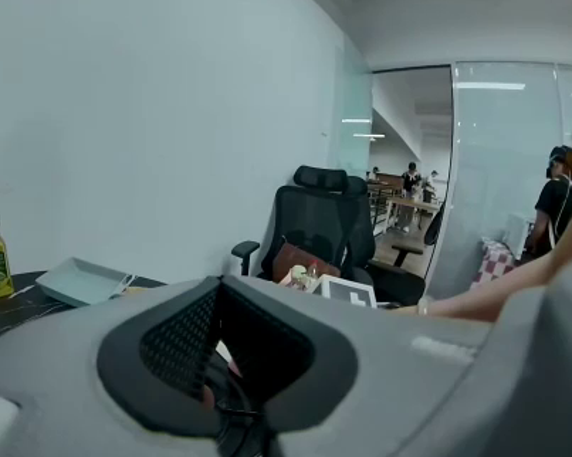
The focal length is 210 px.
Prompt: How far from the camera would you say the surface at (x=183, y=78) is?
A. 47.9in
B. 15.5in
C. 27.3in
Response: C

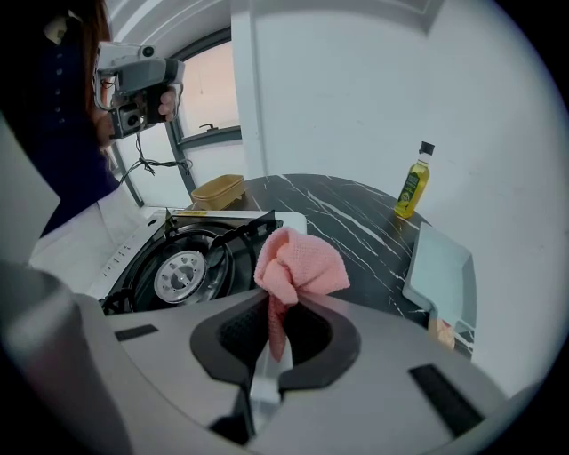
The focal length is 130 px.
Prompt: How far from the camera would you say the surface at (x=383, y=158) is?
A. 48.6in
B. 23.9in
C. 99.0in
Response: B

